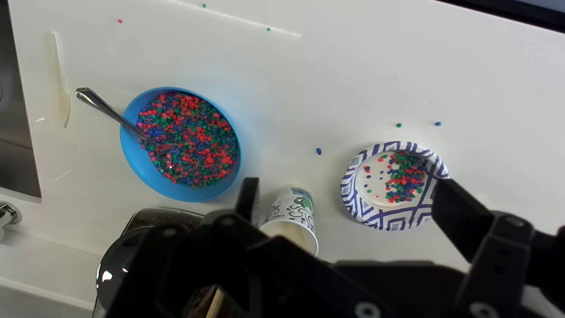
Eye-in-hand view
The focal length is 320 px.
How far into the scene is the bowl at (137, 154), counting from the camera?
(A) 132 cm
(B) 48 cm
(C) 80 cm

B

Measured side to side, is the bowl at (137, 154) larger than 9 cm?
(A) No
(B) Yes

B

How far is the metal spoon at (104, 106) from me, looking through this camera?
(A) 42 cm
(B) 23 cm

A

